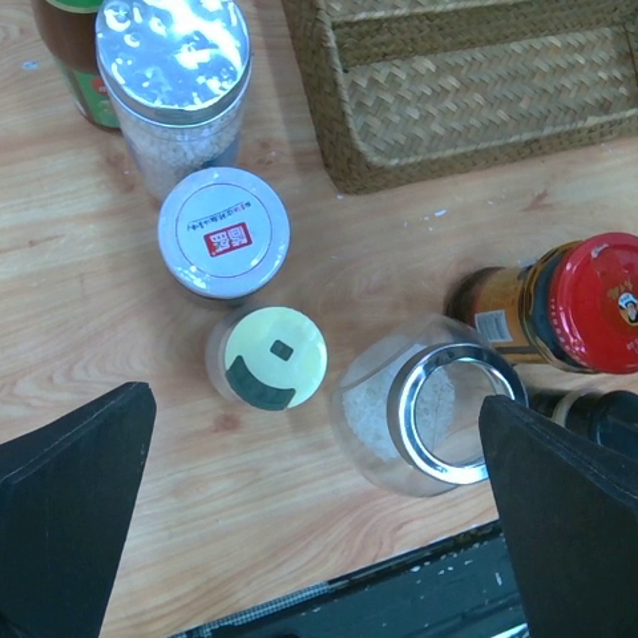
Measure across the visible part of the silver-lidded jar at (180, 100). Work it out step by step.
Physical size ≈ 5.0 cm
Edges: (112, 100), (243, 100)
Size in the image = 243 - 112 = 131 px
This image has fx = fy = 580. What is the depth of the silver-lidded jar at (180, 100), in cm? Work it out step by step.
Depth = focal length * physical size / size in the image = 580 * 5.0 / 131 = 22.1 cm
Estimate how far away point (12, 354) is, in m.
0.34
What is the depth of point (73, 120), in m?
0.35
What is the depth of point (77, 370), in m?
0.34
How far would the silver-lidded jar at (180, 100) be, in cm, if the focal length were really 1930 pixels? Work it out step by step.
Depth = focal length * physical size / size in the image = 1930 * 5.0 / 131 = 73.7 cm
